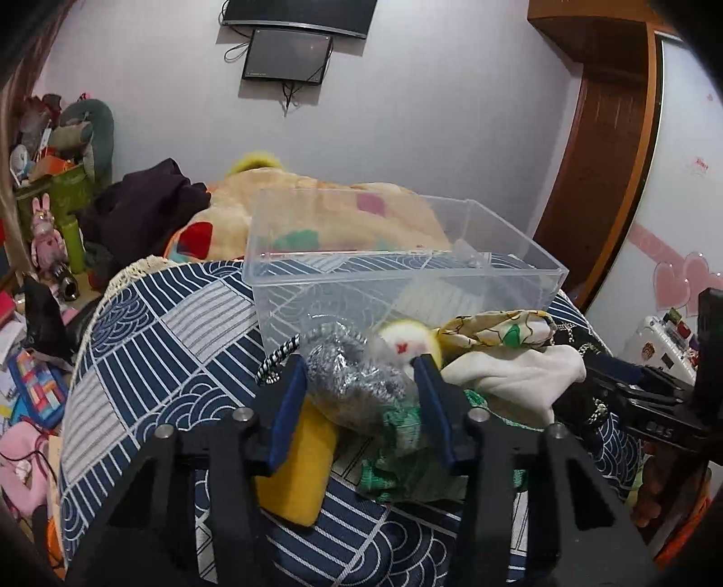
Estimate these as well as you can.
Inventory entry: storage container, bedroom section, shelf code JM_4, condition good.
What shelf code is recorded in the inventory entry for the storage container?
JM_4

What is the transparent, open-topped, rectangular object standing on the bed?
A clear plastic bin

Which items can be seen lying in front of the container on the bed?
A yellow object, a white cloth, a green cloth and a crinkled silvery item

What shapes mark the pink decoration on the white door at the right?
The decoration on the white door is marked with heart shapes.

depth of the point at [388, 240]
Give it in m. Round it.
0.32 m

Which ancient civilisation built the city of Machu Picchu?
Machu Picchu was built by the Inca civilisation.

